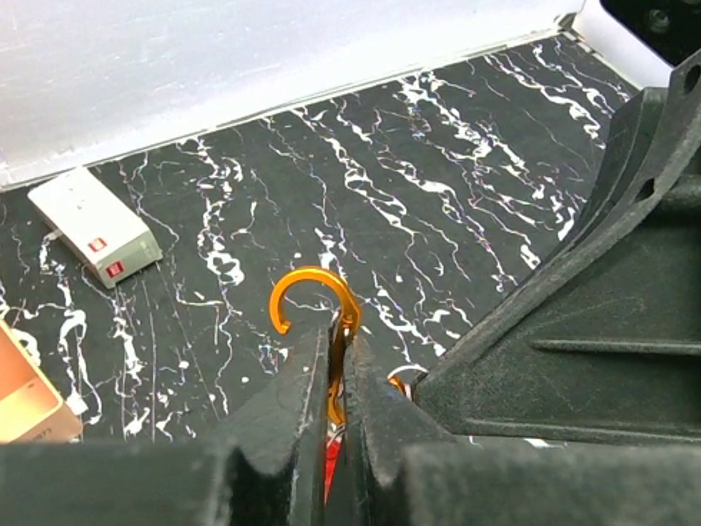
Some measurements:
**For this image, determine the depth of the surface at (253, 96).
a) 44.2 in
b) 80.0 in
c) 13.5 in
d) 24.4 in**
d

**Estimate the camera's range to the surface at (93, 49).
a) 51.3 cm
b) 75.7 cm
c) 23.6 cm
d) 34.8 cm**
a

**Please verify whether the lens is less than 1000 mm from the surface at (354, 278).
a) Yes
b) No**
a

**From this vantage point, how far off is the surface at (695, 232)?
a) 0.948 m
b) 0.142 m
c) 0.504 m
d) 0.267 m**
b

